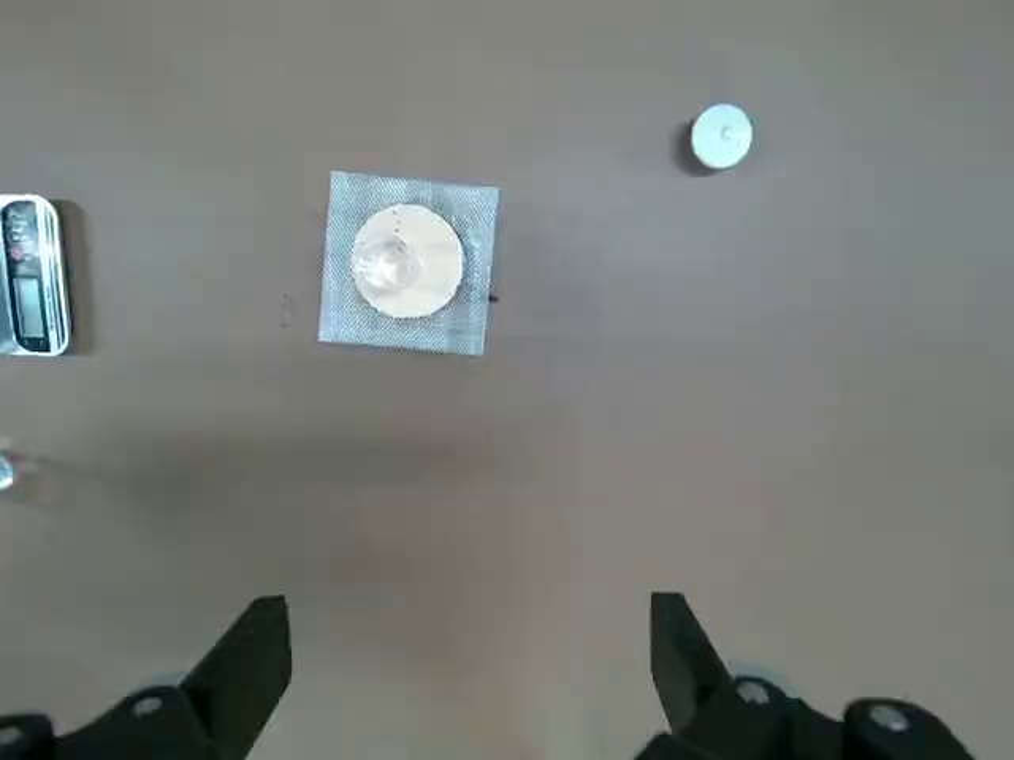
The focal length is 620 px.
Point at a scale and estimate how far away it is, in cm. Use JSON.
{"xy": [34, 309], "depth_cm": 57.4}
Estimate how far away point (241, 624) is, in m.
0.148
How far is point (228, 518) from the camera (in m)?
0.628
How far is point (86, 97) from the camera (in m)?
0.564
